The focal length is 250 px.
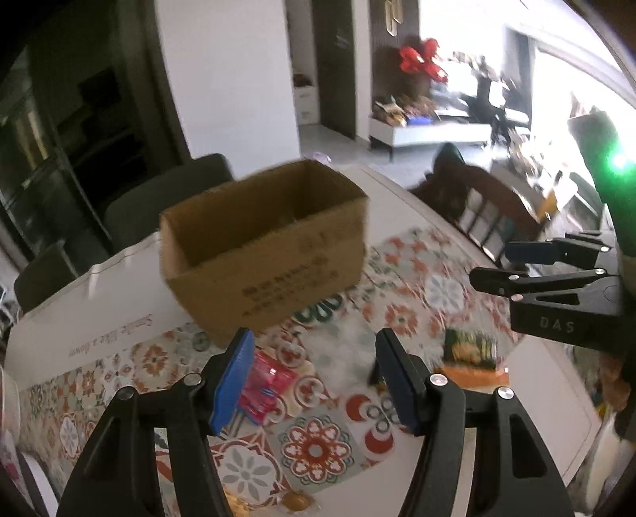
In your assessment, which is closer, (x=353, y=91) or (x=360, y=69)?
(x=360, y=69)

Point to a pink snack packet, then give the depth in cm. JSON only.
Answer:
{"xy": [264, 384], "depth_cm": 26.0}

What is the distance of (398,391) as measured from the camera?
0.08 metres

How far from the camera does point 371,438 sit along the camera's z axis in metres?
0.23

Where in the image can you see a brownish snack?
[296, 501]

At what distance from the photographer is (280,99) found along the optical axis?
41.13 inches

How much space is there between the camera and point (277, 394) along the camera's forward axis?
0.26 m

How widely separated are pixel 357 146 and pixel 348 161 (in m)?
0.44

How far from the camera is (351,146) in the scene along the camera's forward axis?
2.48 metres

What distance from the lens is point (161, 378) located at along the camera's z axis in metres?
0.28

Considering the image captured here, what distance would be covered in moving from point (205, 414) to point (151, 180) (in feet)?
2.05

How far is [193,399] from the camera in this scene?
0.206ft

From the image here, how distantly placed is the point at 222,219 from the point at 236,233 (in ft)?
0.12

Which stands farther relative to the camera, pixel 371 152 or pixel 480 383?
pixel 371 152

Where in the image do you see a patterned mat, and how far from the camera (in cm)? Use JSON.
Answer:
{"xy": [318, 449], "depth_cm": 22.3}

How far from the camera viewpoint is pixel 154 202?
1.608ft

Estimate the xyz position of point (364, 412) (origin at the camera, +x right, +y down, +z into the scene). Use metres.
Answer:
(0.058, 0.167, 0.250)

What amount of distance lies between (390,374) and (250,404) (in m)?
0.22

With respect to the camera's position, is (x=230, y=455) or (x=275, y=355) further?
(x=275, y=355)

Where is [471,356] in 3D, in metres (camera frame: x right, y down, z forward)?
(0.209, 0.114, 0.264)
